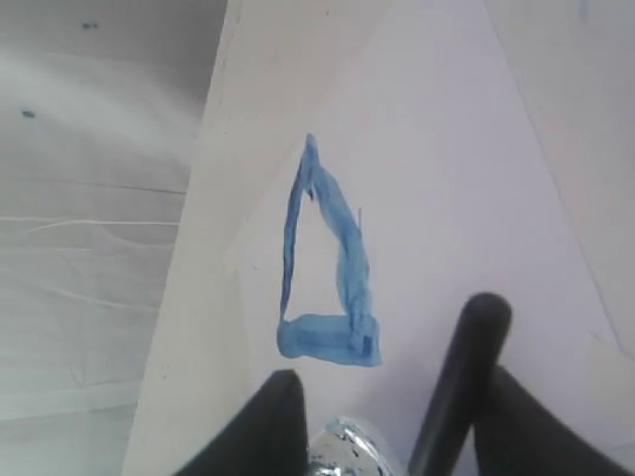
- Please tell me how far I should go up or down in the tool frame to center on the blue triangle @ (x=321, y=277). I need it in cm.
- down 5.5 centimetres
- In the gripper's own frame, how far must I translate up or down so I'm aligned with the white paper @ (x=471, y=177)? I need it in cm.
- up 2.4 centimetres
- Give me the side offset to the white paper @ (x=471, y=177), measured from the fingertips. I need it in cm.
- right 3.7 centimetres
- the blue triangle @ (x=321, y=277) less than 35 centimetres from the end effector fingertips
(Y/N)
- Y
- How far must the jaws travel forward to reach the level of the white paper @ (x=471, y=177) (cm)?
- 12.1 centimetres
